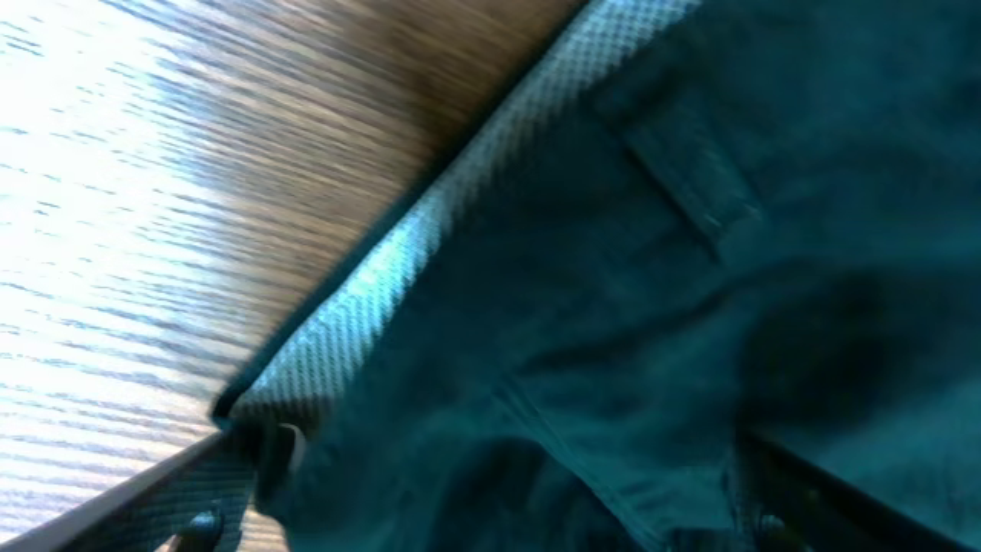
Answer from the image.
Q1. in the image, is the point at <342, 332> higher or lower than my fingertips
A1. higher

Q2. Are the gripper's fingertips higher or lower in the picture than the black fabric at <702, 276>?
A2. lower

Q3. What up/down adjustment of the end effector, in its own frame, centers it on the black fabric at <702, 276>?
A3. up: 2.5 cm

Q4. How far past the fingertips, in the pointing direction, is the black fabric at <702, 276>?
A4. 2.6 cm

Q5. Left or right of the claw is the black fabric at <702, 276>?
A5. right

